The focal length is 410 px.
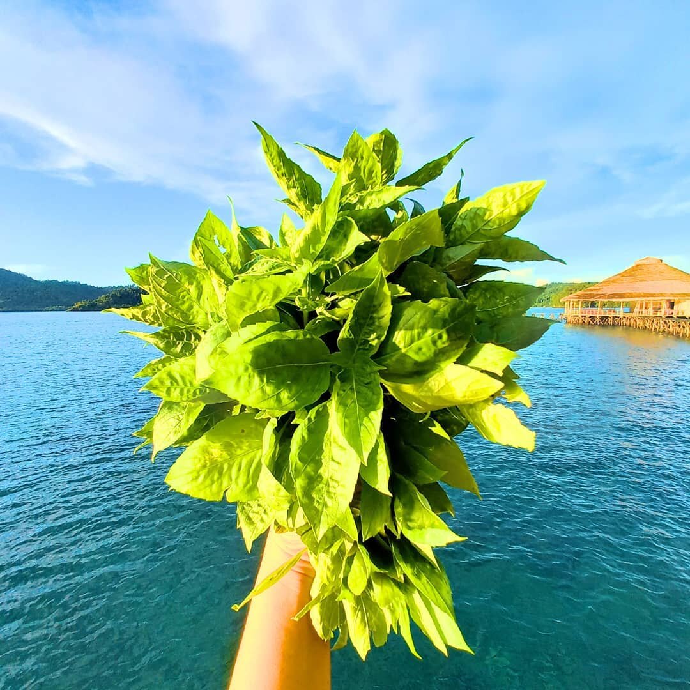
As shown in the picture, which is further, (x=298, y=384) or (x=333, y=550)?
(x=333, y=550)

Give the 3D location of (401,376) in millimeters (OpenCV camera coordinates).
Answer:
(66, 37, 477)

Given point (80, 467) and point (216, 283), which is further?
point (80, 467)

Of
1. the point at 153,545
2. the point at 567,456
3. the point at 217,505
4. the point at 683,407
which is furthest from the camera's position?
the point at 683,407

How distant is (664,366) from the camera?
20.8 m

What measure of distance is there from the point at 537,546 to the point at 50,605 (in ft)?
25.0

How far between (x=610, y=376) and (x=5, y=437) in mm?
23201

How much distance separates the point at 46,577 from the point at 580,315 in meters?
50.4

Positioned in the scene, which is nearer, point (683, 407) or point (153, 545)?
point (153, 545)

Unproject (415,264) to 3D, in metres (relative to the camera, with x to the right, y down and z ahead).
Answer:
(0.09, -0.11, 0.54)

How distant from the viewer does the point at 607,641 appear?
5285 mm

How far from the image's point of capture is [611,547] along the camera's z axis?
272 inches

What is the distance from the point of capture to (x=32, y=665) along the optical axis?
5.11m

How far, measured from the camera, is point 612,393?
1592cm

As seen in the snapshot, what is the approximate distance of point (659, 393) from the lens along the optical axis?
15.5 m

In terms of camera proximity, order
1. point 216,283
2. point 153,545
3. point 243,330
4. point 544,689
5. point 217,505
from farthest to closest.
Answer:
point 217,505 > point 153,545 > point 544,689 > point 216,283 > point 243,330

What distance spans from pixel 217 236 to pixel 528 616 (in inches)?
273

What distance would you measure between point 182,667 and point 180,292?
6293 mm

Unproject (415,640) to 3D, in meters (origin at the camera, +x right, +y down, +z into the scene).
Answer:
(0.84, 3.53, 4.85)

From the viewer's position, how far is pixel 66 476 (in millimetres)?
9242

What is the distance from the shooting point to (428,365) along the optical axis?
0.46m

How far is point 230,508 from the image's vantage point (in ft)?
27.6

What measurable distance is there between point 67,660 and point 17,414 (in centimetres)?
1152
